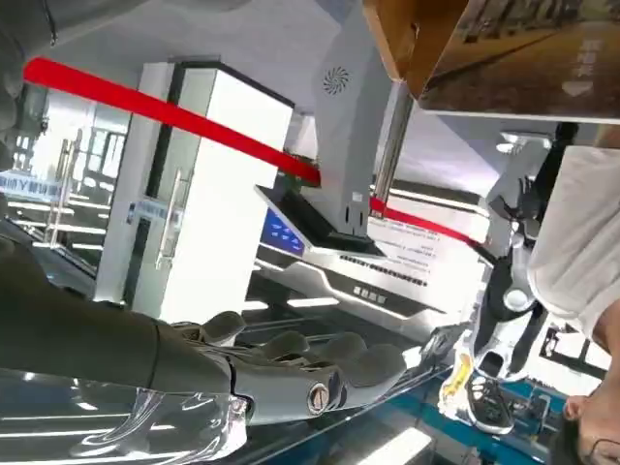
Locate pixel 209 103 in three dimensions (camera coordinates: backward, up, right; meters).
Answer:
(-3.153, 0.983, -0.764)

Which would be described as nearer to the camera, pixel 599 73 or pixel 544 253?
pixel 599 73

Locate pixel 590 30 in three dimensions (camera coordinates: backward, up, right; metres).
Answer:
(-0.077, 0.036, 0.050)

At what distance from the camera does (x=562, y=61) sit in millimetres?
76

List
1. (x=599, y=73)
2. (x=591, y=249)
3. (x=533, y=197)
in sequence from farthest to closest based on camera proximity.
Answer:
(x=533, y=197)
(x=591, y=249)
(x=599, y=73)

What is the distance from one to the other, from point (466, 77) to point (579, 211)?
2.496ft

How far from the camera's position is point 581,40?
3.01 inches

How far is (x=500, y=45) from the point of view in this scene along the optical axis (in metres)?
0.08

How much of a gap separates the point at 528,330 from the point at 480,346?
0.20 meters

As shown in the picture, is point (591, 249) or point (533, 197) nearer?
point (591, 249)

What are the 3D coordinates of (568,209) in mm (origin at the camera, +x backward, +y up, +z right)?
(-724, 38, 436)

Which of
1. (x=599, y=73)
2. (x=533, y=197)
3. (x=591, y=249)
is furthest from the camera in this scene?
(x=533, y=197)

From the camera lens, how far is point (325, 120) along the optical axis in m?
1.38

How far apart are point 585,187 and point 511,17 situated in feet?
2.47

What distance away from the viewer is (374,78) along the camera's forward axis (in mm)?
1360

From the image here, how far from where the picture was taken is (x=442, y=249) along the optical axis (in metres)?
7.01

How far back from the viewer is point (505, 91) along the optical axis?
77 millimetres

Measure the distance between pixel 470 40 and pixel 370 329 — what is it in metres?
7.57

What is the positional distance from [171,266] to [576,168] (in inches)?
116.02

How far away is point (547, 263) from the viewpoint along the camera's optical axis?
2.437 feet

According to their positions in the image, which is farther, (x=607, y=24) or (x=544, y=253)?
(x=544, y=253)

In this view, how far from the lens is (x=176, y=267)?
10.579ft

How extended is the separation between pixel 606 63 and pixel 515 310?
5.906 ft
